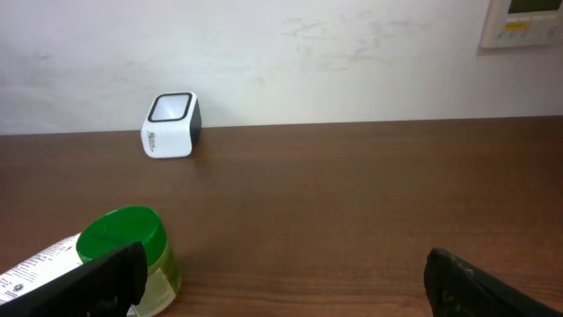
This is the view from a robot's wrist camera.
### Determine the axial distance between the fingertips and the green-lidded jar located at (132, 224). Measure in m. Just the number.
0.125

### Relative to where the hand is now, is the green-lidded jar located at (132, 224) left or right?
left

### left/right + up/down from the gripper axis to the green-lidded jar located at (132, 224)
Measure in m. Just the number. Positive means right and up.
-0.127, -0.083

